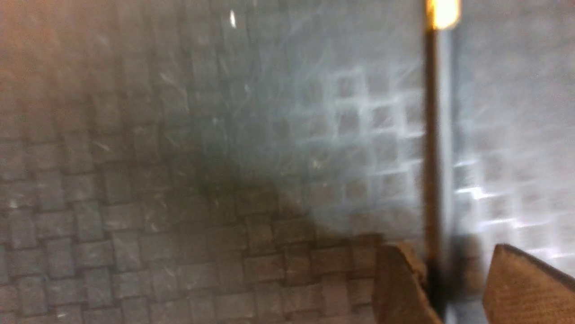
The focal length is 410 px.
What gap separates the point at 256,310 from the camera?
0.124 meters

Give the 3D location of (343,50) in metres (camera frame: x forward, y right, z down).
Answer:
(0.126, 0.015, -0.037)

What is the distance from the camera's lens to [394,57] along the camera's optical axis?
0.126m

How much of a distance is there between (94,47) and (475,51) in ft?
0.386

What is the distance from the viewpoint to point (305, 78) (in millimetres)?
126

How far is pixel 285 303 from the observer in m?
0.124

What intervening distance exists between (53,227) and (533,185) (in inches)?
5.80

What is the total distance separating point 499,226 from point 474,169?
0.019 meters

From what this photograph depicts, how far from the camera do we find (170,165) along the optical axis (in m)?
0.126

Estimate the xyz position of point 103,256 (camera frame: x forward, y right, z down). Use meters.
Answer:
(0.126, -0.059, 0.027)

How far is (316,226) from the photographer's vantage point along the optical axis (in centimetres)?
12.5

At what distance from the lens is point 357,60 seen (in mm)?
126

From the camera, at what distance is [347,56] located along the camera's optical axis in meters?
0.126

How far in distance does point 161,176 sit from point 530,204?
0.371ft

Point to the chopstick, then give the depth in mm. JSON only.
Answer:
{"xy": [431, 135], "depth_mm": 124}
